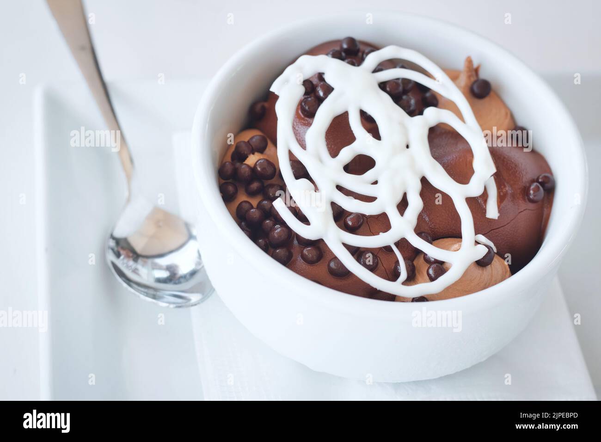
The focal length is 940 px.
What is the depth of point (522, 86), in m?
0.271
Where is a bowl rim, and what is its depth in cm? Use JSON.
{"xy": [342, 297], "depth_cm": 23.0}
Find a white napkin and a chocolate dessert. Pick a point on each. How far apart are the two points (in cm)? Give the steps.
White napkin: pixel (291, 379), depth: about 27.2 cm
Chocolate dessert: pixel (437, 208), depth: about 25.4 cm
Difference in the image plane: about 6.3 cm
Depth difference = 27.2 - 25.4 = 1.8 cm
Total distance = sqrt(difference in the image plane^2 + depth difference^2) = sqrt(6.3^2 + 1.8^2) = 6.6 cm
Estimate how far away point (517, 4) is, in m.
0.392
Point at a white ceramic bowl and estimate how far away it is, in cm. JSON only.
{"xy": [364, 319], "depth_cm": 23.0}
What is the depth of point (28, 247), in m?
0.328
